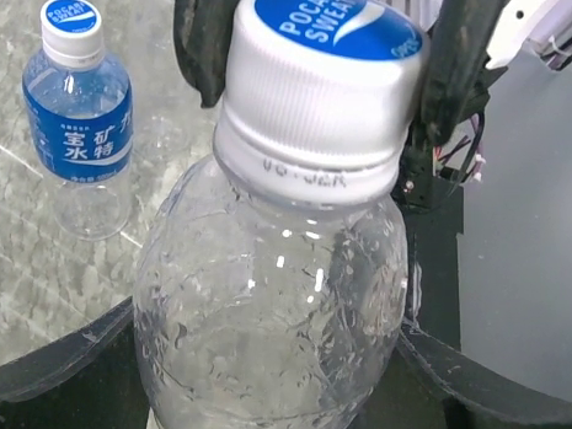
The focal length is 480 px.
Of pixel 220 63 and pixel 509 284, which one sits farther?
pixel 509 284

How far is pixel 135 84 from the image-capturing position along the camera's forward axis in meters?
0.505

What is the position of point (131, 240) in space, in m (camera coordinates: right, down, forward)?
(-0.136, 0.023, 0.422)

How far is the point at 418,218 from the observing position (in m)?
0.530

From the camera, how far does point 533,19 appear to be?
1.362 ft

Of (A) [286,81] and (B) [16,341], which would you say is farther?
(B) [16,341]

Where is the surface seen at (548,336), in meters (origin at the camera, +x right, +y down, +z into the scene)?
(0.281, 0.131, 0.507)

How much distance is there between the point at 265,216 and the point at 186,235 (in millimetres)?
21

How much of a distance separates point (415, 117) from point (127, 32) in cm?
53.7

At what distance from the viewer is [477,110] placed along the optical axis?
0.475 m

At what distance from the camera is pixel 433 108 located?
62 millimetres

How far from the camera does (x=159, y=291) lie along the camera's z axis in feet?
0.331

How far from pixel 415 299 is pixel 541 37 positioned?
0.518 meters

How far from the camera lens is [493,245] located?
0.545m

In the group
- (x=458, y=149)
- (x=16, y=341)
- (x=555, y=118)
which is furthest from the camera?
(x=555, y=118)

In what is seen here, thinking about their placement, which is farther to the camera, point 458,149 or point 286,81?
point 458,149

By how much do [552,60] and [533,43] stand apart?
40 millimetres

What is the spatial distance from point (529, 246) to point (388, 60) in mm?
572

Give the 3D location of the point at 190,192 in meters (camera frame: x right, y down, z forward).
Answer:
(-0.020, -0.004, 0.100)

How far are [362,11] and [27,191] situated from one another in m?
0.418

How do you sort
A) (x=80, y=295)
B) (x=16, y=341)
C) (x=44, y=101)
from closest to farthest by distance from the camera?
1. (x=44, y=101)
2. (x=16, y=341)
3. (x=80, y=295)

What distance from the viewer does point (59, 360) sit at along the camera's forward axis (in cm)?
8.8

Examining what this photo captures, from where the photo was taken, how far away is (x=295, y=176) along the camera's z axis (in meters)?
0.071
